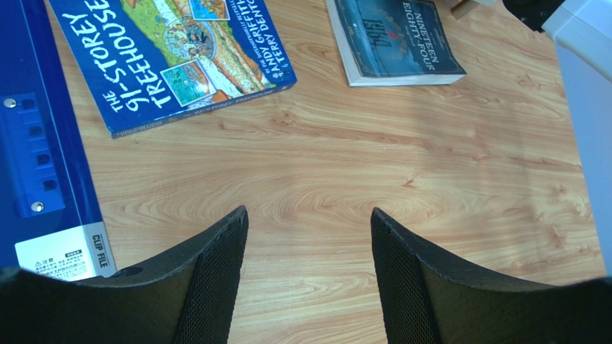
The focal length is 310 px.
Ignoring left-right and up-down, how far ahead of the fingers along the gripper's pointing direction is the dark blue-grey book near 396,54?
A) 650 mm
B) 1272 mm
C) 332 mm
C
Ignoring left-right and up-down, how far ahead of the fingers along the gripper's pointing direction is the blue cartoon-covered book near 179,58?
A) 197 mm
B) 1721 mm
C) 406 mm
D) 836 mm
A
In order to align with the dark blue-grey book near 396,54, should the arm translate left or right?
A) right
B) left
A
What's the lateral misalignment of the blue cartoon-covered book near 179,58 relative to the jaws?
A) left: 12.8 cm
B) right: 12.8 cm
A
